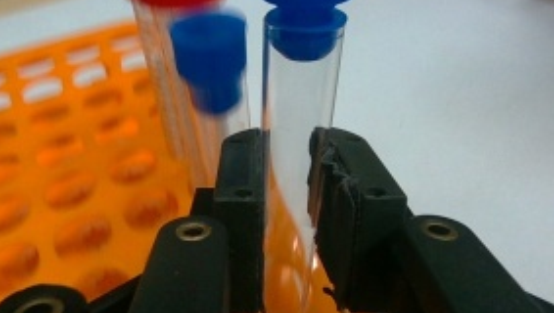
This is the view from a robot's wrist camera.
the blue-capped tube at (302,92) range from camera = 2.8 in
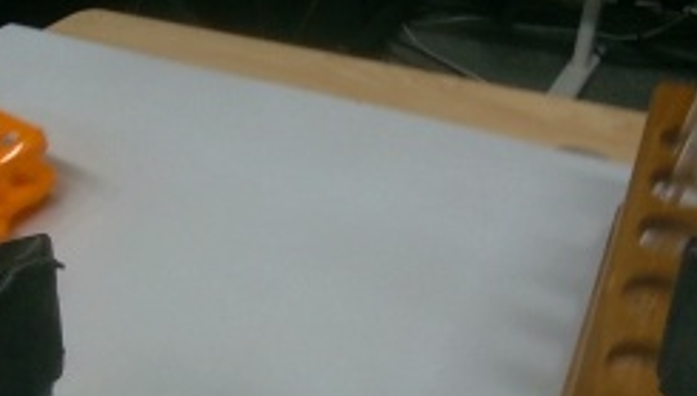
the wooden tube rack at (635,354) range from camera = 6.9 in
